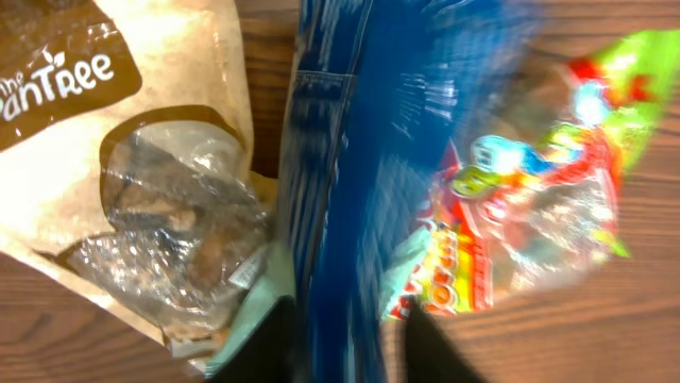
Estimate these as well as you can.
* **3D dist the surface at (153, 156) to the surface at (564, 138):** 0.172 m.
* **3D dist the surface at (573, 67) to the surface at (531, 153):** 0.035 m.
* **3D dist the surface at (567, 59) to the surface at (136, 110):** 0.208 m.
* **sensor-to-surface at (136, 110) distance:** 0.140 m.
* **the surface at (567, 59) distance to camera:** 0.178 m.
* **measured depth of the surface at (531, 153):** 0.144 m.
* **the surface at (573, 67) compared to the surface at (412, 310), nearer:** The surface at (412, 310).
